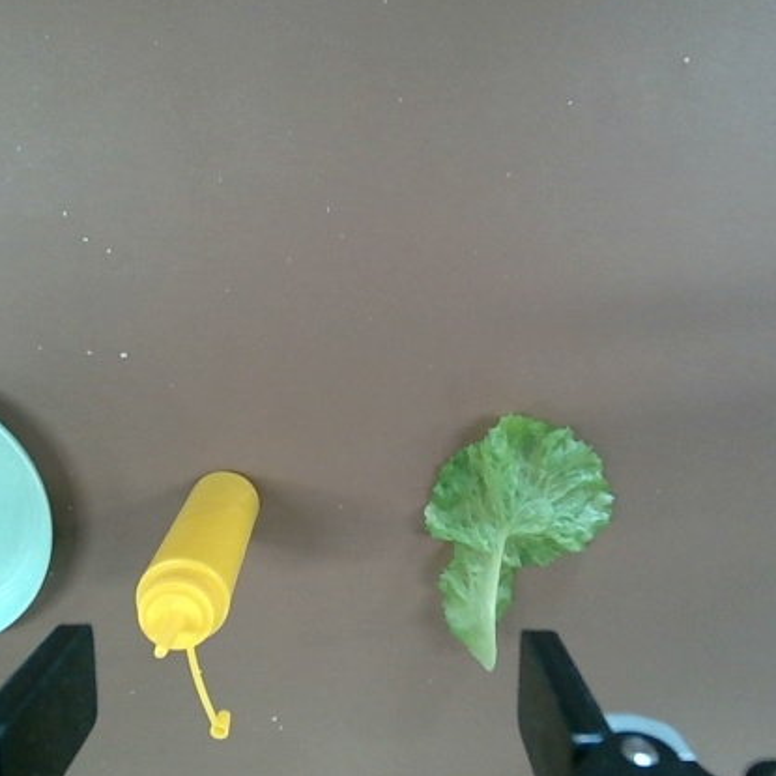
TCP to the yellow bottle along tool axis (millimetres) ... 182
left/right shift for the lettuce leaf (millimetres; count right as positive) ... 119
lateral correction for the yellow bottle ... left
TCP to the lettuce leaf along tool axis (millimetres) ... 311
